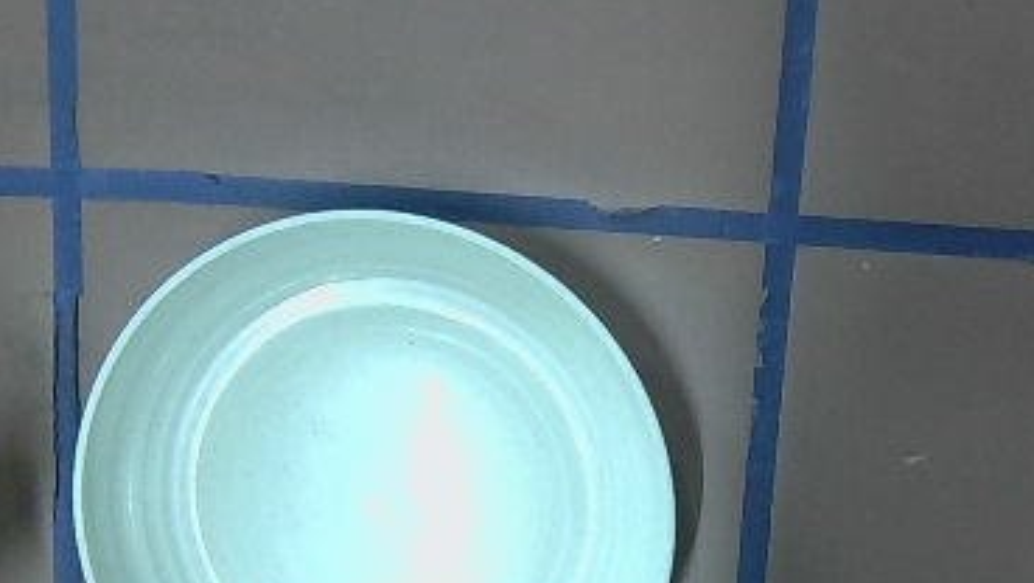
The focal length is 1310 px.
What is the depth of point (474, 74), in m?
0.420
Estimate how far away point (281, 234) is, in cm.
41.0
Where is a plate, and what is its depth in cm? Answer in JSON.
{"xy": [374, 466], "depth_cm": 43.9}
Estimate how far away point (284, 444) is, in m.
0.438
